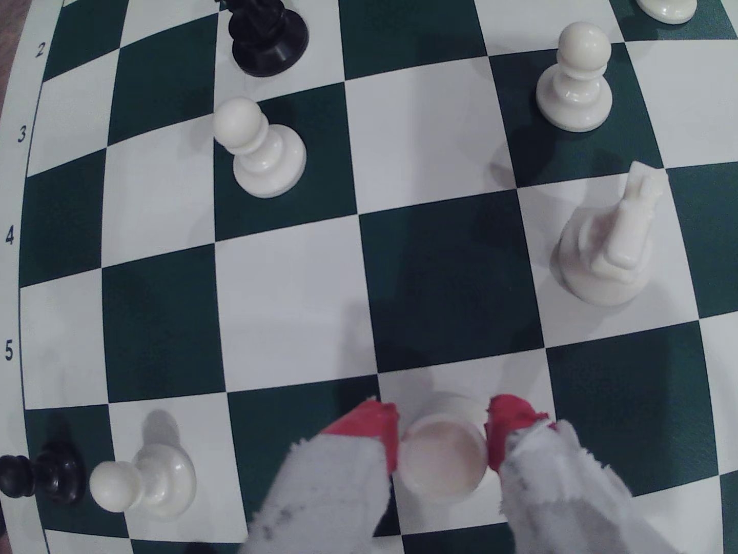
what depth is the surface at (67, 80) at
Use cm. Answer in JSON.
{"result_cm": 18.4}

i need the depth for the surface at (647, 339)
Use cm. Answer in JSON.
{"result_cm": 13.2}

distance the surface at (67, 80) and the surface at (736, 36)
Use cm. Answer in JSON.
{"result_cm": 21.6}

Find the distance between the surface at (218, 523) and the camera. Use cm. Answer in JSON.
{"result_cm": 14.3}

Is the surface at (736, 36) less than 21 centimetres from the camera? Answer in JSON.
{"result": true}

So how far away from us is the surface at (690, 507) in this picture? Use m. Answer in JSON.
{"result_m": 0.121}

